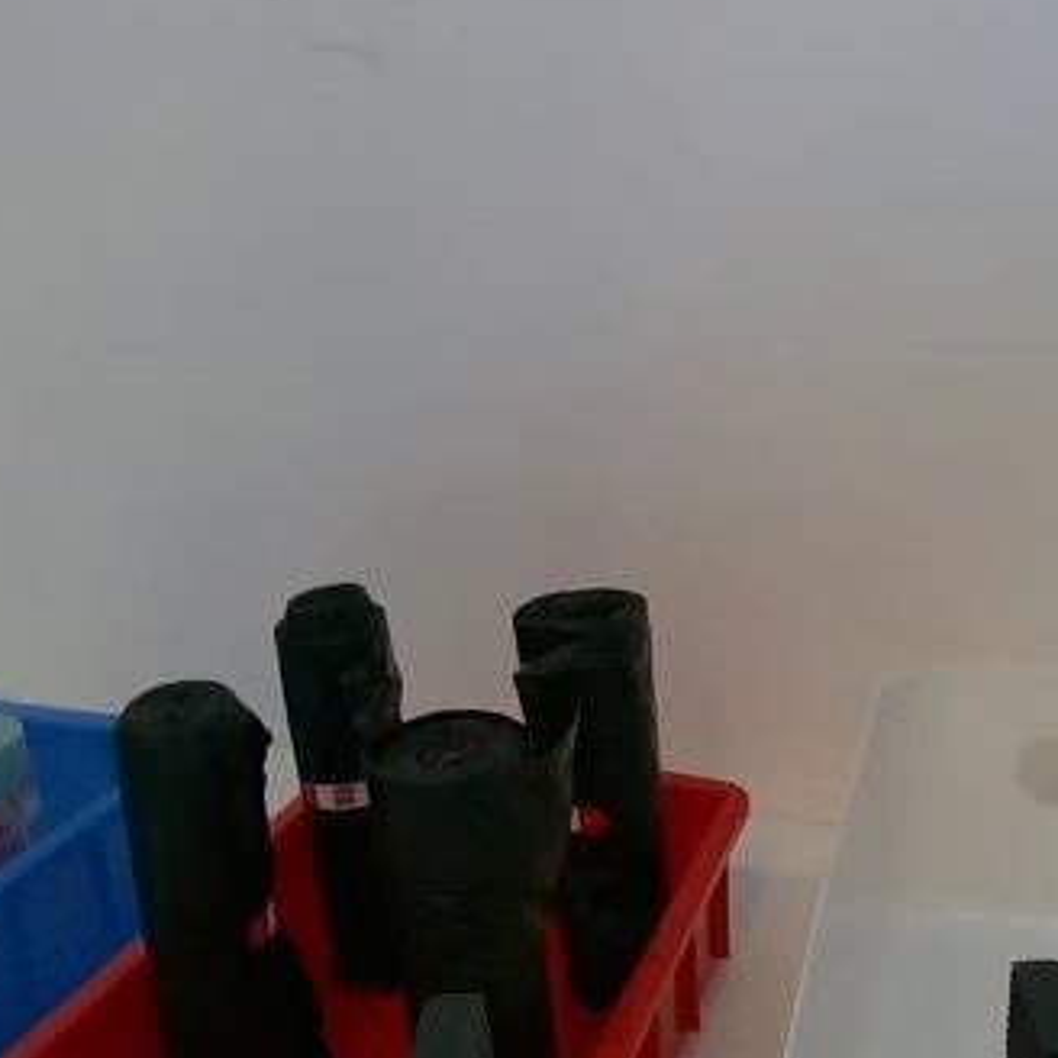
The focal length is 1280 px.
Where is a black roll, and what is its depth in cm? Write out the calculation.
Location: (243, 1024)
Edges: (146, 931), (273, 910)
Size in pixels = √((273 − 146)² + (931 − 910)²) = 129 px
Physical size ≈ 3.7 cm
Depth = focal length × physical size / size in pixels = 1280 × 3.7 / 129 = 36.7 cm
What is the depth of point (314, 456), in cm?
62.8
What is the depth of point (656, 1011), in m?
0.398
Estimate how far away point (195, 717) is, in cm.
36.6
